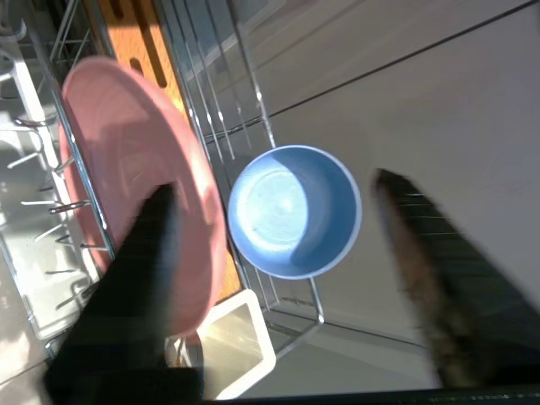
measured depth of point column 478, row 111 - 32 cm.
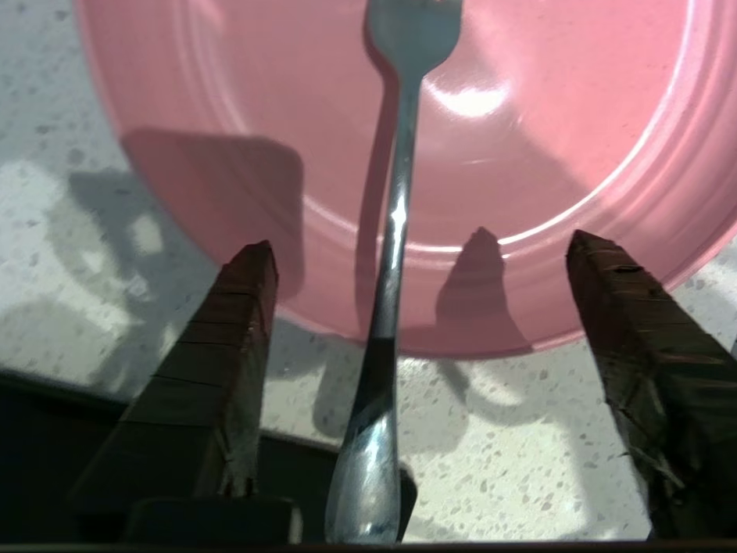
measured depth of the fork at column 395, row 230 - 14 cm.
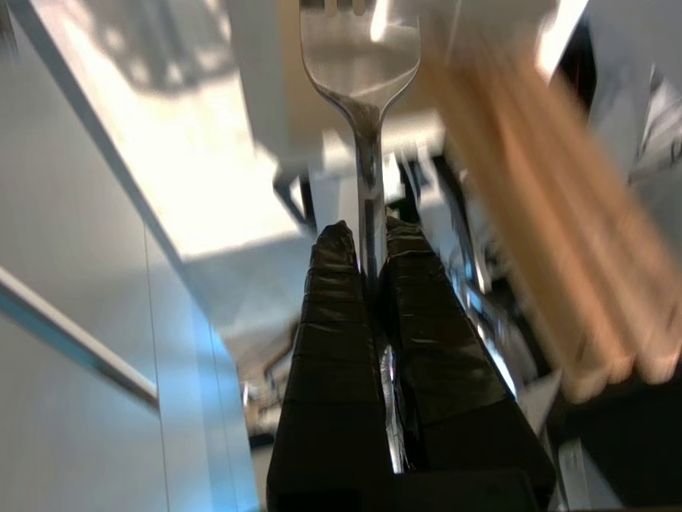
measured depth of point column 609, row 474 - 34 cm.
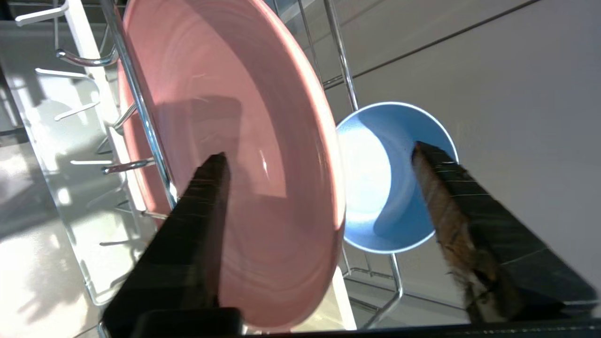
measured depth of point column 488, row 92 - 29 cm.
